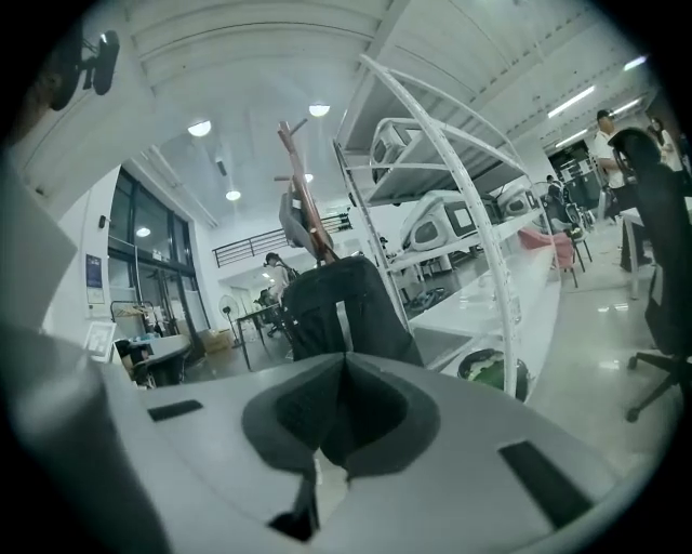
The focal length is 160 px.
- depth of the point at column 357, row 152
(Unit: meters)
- The point at column 357, row 152 has a depth from the camera of 0.974 meters.
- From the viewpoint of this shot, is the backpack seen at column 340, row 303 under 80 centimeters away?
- yes
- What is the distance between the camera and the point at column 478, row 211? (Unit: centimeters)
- The range from the camera to the point at column 478, row 211 is 36.4 centimeters.
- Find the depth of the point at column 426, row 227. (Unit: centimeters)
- The z-distance from the camera to the point at column 426, row 227 is 62.0 centimeters.
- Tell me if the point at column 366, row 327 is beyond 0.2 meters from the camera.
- yes
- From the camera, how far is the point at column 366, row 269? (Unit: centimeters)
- The distance from the camera to the point at column 366, row 269 is 34.9 centimeters.
